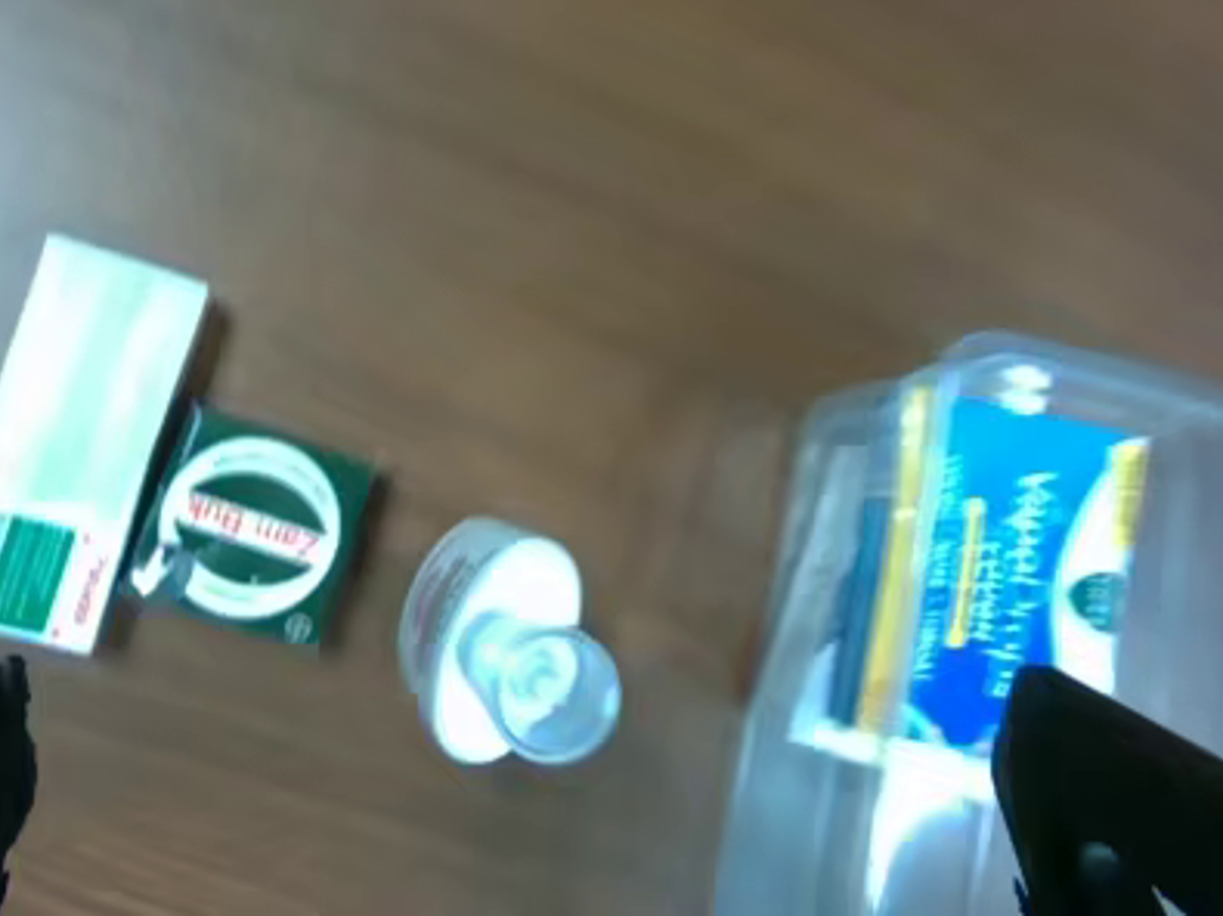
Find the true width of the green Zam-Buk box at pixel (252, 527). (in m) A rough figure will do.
0.06
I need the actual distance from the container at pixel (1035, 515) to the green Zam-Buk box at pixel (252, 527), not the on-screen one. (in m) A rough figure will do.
0.25
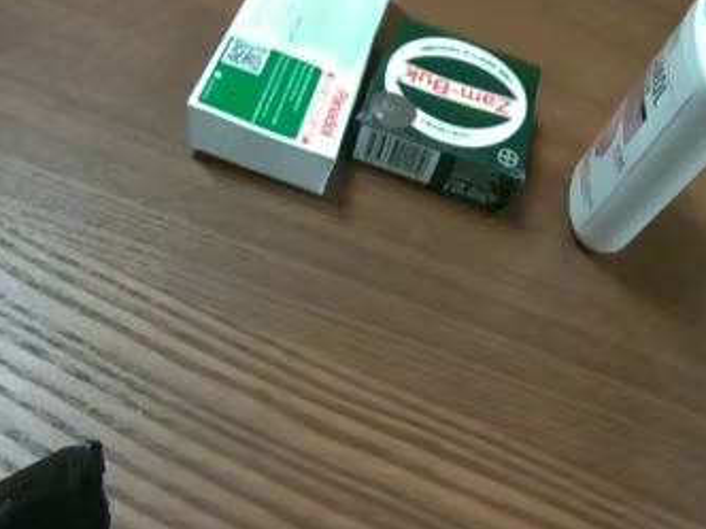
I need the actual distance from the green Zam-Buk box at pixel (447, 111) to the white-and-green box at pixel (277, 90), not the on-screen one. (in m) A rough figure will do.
0.06
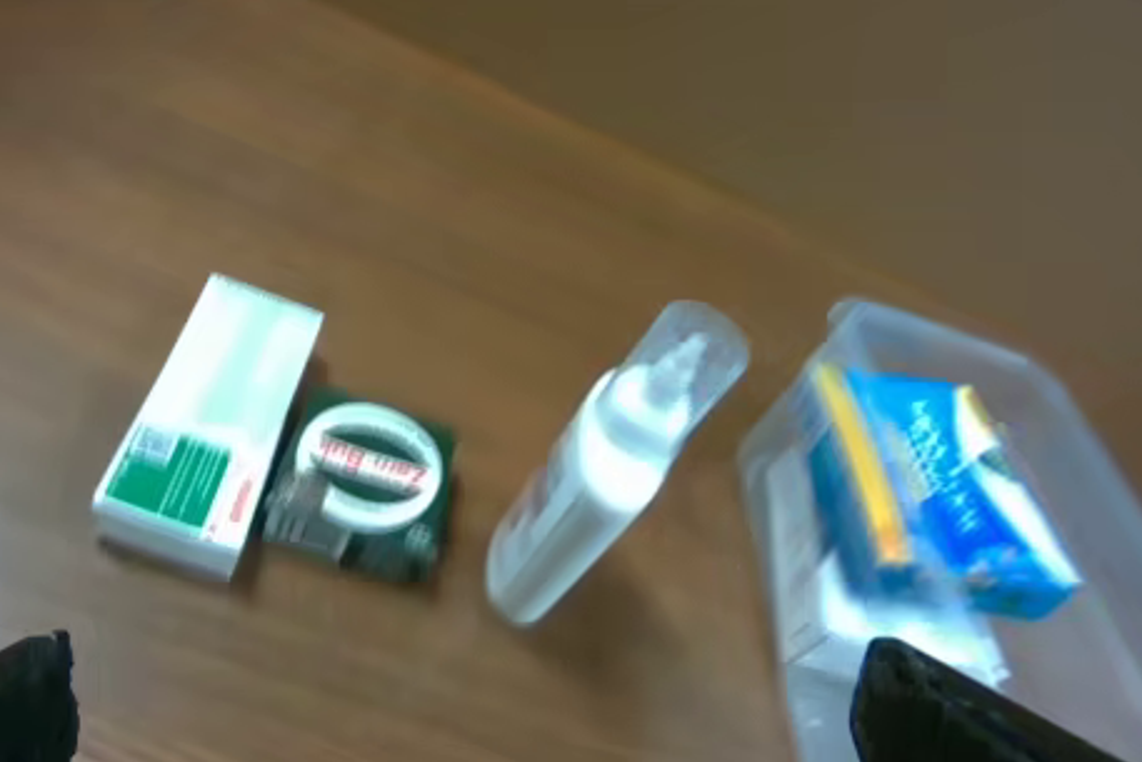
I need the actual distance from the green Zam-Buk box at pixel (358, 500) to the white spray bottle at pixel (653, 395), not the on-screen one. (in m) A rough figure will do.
0.12
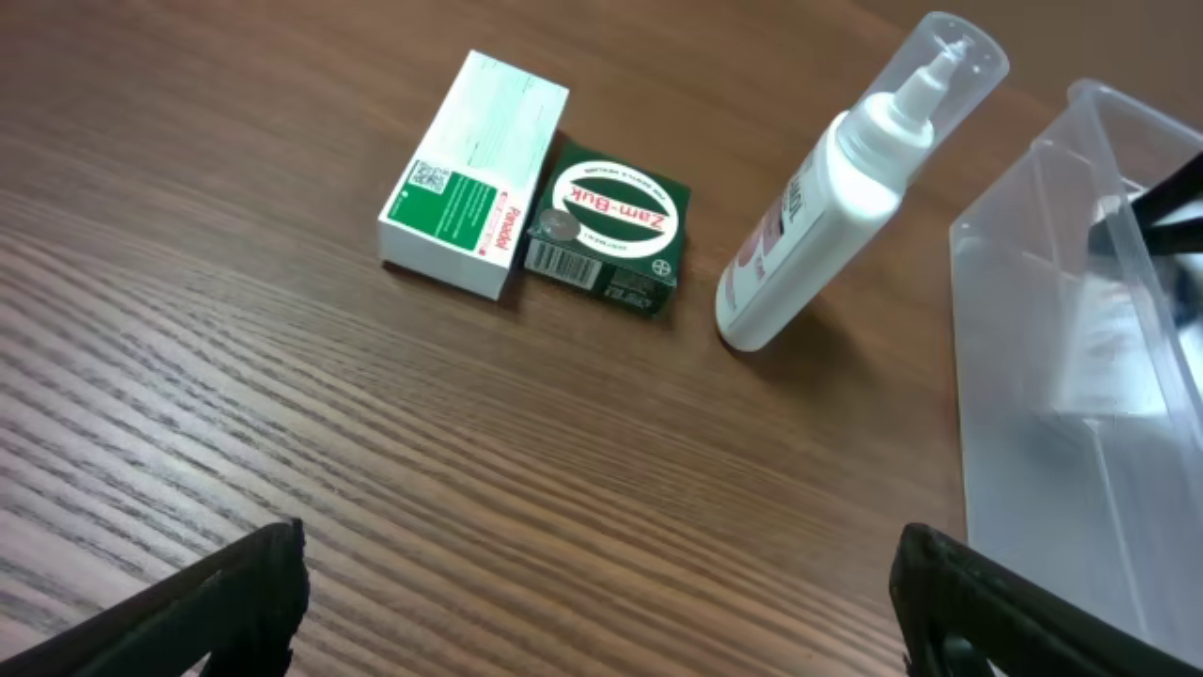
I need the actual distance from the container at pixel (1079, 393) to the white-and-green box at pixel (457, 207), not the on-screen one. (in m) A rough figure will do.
0.25
